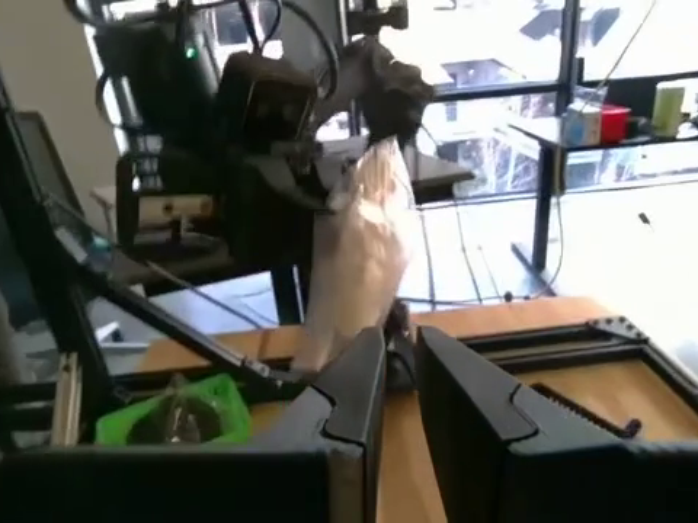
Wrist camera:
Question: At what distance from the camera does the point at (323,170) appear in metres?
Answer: 0.290 metres.

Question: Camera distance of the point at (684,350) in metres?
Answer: 2.016 metres.

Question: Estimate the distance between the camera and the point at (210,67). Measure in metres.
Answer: 0.330 metres.

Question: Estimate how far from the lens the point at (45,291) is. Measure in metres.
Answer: 0.545 metres.

